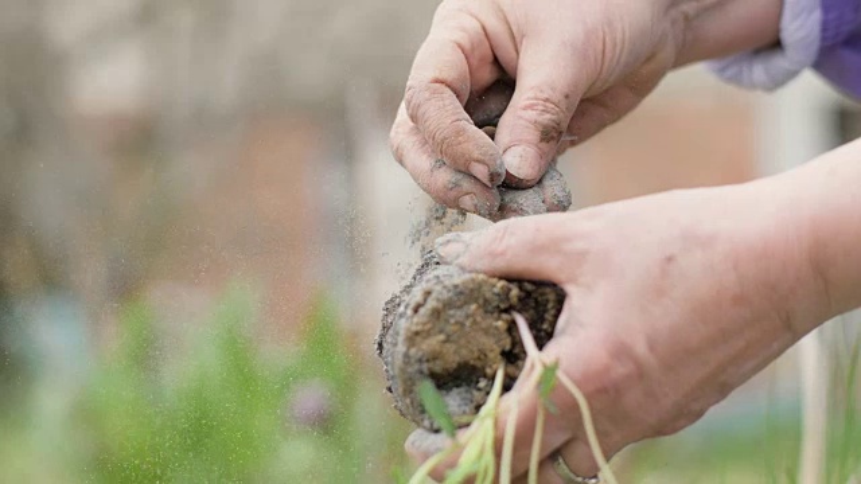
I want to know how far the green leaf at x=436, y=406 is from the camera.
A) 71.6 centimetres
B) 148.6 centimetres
A) 71.6 centimetres
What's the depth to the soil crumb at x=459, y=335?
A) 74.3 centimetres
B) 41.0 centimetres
A) 74.3 centimetres
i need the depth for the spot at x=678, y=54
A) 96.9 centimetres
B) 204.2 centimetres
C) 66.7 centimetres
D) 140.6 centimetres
A) 96.9 centimetres
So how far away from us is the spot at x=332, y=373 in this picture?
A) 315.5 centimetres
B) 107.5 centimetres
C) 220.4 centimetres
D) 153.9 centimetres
B) 107.5 centimetres
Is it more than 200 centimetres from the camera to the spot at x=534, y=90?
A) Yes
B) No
B) No
